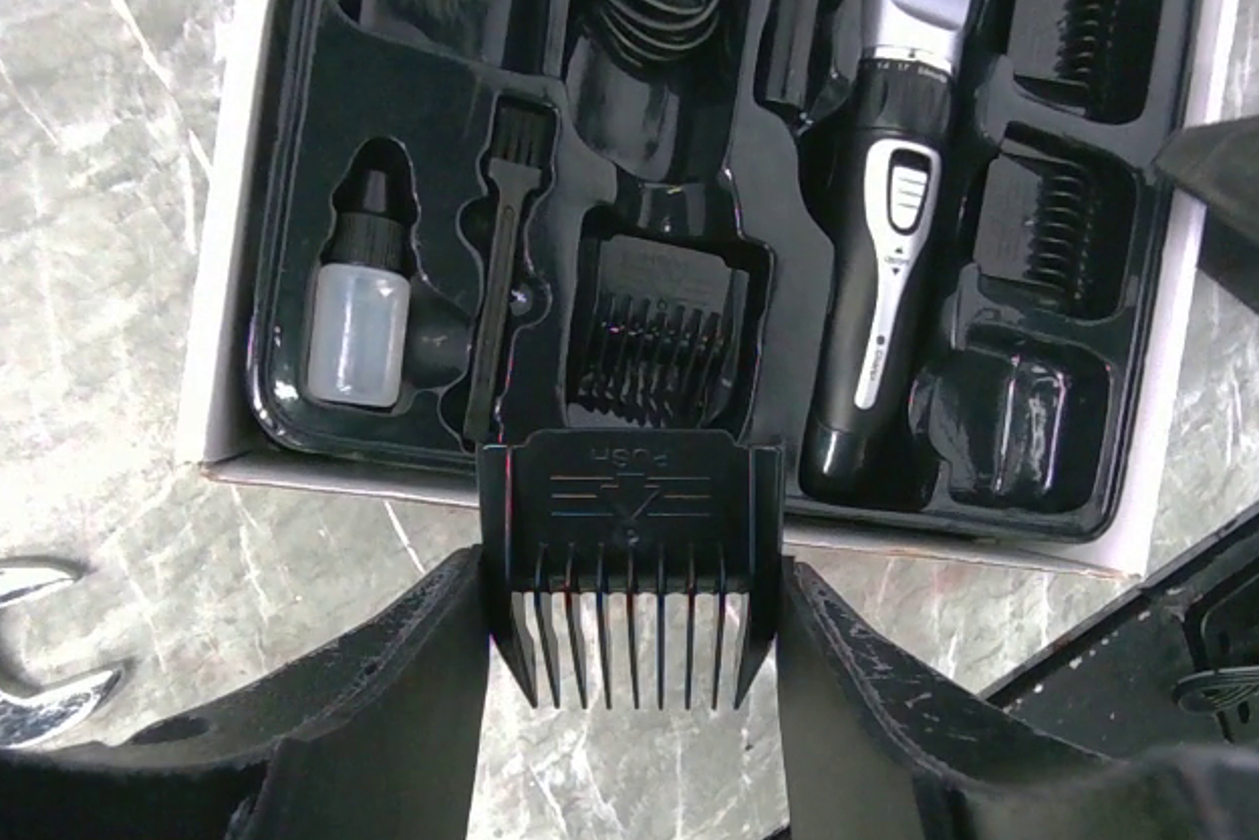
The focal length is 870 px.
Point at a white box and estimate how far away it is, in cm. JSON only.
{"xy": [218, 442], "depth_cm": 18.8}
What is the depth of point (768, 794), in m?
0.305
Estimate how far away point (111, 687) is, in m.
0.232
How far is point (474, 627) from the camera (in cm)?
12.2
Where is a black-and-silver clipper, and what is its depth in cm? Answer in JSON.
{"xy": [919, 49], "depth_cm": 24.4}
